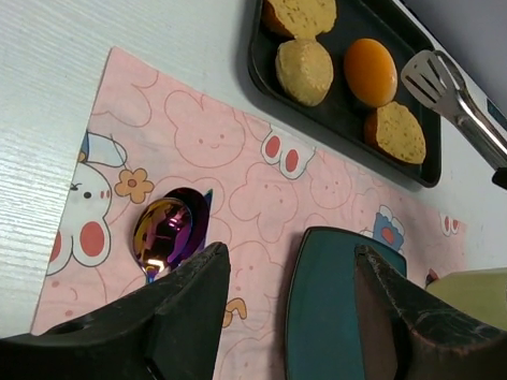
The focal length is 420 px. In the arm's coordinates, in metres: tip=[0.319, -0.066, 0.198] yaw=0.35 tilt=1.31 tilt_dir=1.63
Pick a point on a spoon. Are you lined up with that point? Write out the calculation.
Spoon: at (161, 231)
Spot straight below the gripper: (92, 288)
Gap right in the picture ~ 0.030 m
Gap up in the picture ~ 0.039 m
Picture right, in the arm's axes = (cos(yaw), sin(yaw)) = (cos(0.35), sin(0.35)) = (0.939, 0.343)
Picture up, in the arm's axes = (-sin(yaw), cos(yaw)) = (-0.343, 0.939)
Move = gap right * picture right + gap up * picture up = 0.030 * (0.939, 0.343) + 0.039 * (-0.343, 0.939) = (0.015, 0.047) m
Goal = tip + move = (0.319, -0.066) + (0.015, 0.047) = (0.334, -0.019) m
Distance to move = sqrt(0.015**2 + 0.047**2) = 0.049 m
Lined up (within 0.02 m)? 0.049 >= 0.02, so no
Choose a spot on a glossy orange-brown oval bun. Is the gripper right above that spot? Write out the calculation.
Glossy orange-brown oval bun: at (370, 64)
Spot straight below the gripper: (92, 288)
Gap right in the picture ~ 0.243 m
Gap up in the picture ~ 0.265 m
Picture right, in the arm's axes = (cos(yaw), sin(yaw)) = (cos(0.35), sin(0.35)) = (0.939, 0.343)
Picture up, in the arm's axes = (-sin(yaw), cos(yaw)) = (-0.343, 0.939)
Move = gap right * picture right + gap up * picture up = 0.243 * (0.939, 0.343) + 0.265 * (-0.343, 0.939) = (0.137, 0.332) m
Goal = tip + move = (0.319, -0.066) + (0.137, 0.332) = (0.456, 0.266) m
Distance to move = sqrt(0.137**2 + 0.332**2) = 0.359 m
Lined up (within 0.02 m)? 0.359 >= 0.02, so no
